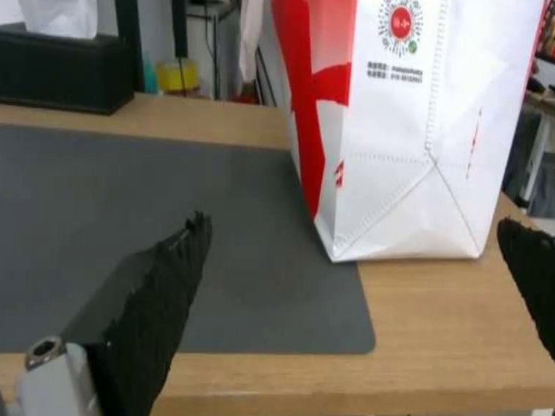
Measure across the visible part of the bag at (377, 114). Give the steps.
Actual span ~ 26.5 cm
Edge pixels: (289, 114), (518, 114)
Span in pixels = 518 - 289 = 229 px
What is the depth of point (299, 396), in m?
0.297
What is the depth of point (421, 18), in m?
0.349
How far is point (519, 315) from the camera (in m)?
0.400
